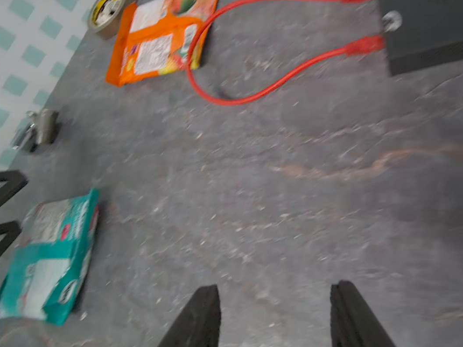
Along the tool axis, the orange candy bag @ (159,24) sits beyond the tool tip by 38.5 centimeters.
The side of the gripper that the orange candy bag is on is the left.
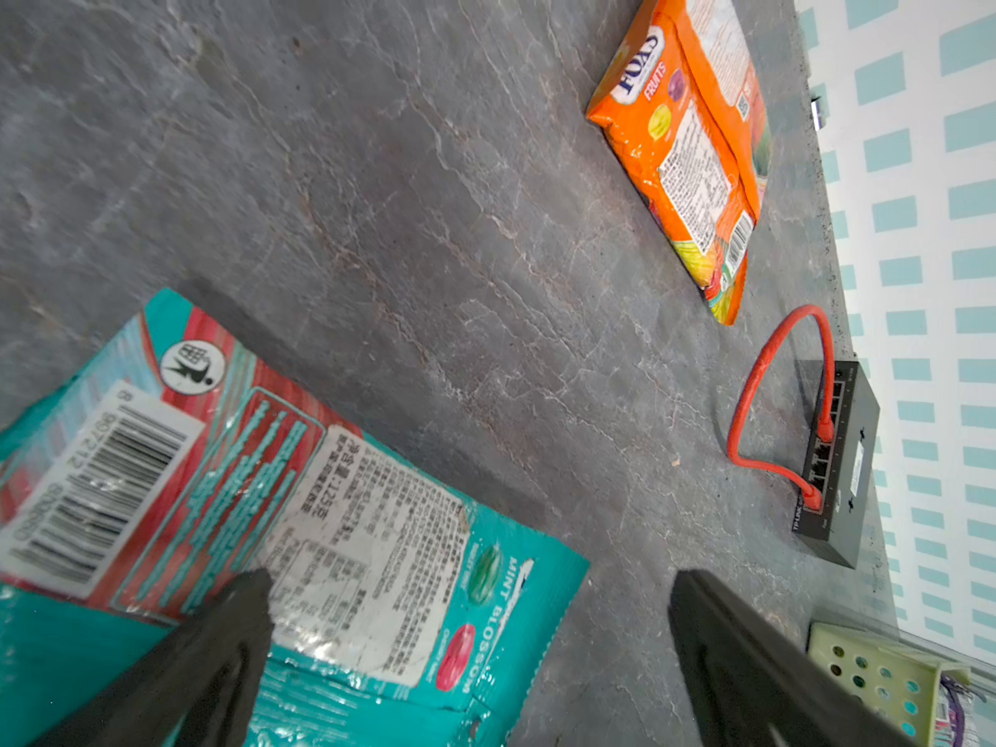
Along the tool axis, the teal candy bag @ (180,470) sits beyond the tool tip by 0.6 centimeters.
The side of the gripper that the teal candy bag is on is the left.
